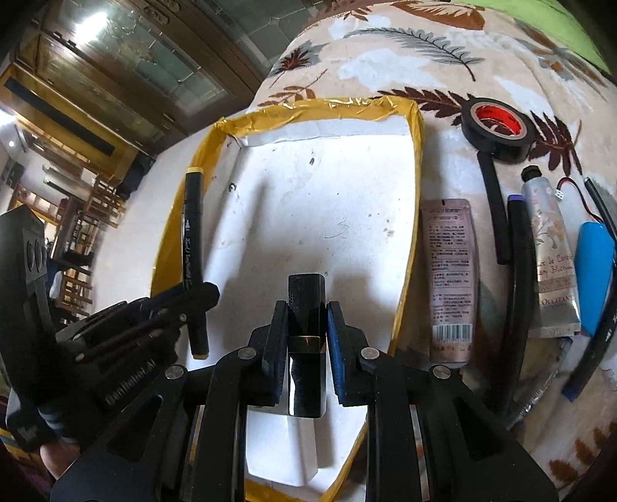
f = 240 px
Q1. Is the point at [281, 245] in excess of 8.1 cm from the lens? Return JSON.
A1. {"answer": true}

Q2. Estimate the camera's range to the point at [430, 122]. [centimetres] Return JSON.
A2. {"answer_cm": 15.1}

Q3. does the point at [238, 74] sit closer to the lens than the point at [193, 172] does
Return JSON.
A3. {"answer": false}

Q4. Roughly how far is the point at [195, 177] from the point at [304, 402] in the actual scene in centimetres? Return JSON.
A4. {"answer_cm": 16.1}

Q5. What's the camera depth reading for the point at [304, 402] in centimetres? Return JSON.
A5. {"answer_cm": 9.6}

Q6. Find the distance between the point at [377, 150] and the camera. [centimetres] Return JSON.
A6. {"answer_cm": 16.5}

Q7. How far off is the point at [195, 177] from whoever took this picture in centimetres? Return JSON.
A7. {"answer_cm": 15.6}

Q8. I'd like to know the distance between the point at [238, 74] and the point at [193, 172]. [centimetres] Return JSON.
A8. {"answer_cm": 129.4}

